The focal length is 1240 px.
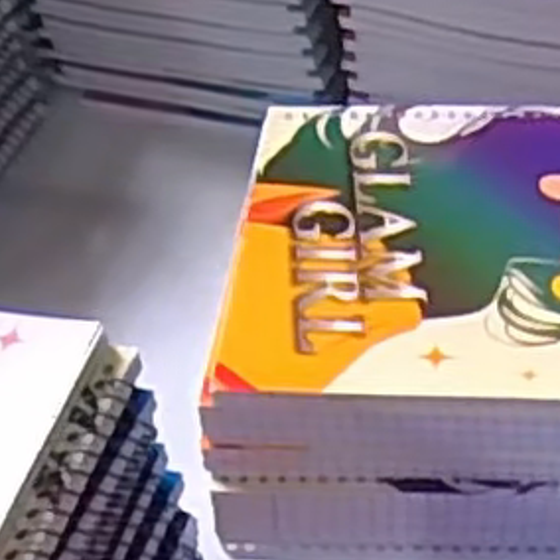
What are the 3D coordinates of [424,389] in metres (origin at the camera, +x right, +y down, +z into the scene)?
(0.046, 0.034, 0.386)

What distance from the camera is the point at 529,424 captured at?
1.254 ft

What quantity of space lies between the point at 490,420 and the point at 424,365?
0.089 ft

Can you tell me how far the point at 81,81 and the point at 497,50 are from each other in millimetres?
222

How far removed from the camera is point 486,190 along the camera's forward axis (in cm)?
44.5

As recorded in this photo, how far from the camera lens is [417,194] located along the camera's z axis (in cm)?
44.9

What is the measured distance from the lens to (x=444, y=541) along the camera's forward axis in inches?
16.07

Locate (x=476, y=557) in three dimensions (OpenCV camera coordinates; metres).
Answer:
(0.067, 0.095, 0.418)

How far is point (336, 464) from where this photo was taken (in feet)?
1.311

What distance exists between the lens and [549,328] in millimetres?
397

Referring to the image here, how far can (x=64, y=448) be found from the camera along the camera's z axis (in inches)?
13.25

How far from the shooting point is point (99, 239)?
0.579 meters

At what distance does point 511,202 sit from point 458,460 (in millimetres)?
101

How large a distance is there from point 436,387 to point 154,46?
11.33 inches

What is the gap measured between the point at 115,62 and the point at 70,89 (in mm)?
36

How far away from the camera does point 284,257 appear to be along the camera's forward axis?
430mm

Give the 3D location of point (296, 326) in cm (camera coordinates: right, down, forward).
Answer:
(0.6, 1.5, 40.6)

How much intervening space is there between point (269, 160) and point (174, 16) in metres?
0.152
